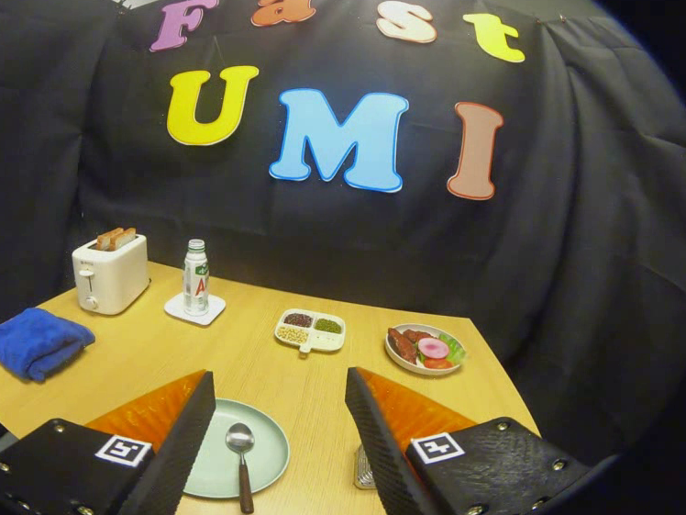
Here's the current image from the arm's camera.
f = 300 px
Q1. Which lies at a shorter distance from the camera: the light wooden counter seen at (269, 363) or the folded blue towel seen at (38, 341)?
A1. The folded blue towel.

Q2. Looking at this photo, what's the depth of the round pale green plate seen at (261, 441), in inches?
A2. 13.5 inches.

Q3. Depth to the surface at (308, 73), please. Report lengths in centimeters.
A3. 71.5 centimeters.

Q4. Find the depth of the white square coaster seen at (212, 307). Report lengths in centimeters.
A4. 68.9 centimeters.

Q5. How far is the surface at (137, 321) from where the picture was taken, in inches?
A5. 22.3 inches.

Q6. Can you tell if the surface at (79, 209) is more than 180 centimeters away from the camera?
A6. No.

